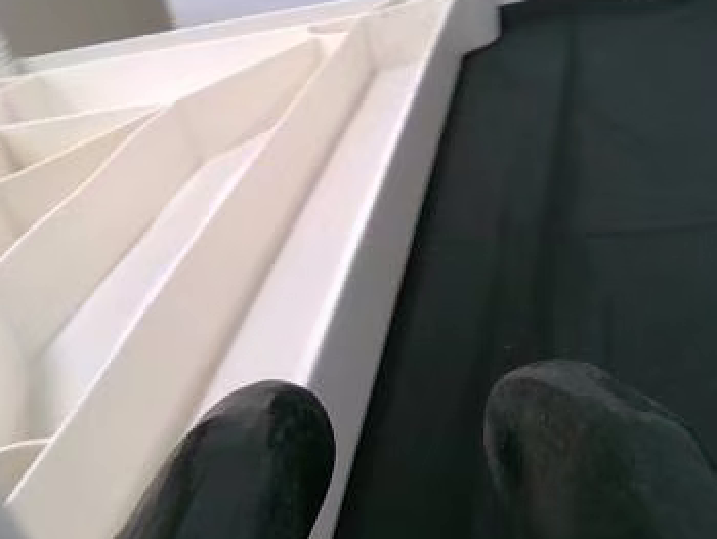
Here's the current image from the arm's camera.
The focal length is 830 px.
farther of the surface at (504, 89) and the surface at (218, 503)	surface at (504, 89)
camera depth of the surface at (513, 316) (cm)	24.0
range the surface at (513, 316) to the surface at (115, 236) (cm)	15.8
the surface at (566, 185) distance to camera (cm)	30.8
the surface at (664, 513) vs the surface at (115, 236) farther	surface at (115, 236)
camera range to the surface at (478, 230) (cm)	29.1
